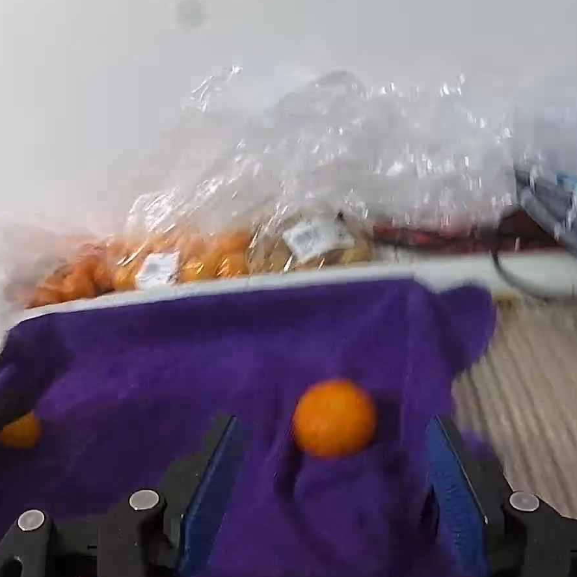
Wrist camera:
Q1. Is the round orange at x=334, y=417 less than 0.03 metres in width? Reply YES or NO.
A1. NO.

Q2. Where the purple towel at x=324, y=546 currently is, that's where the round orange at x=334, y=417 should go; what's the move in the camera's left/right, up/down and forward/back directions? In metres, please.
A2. Left: 0.00 metres; down: 0.05 metres; back: 0.03 metres.

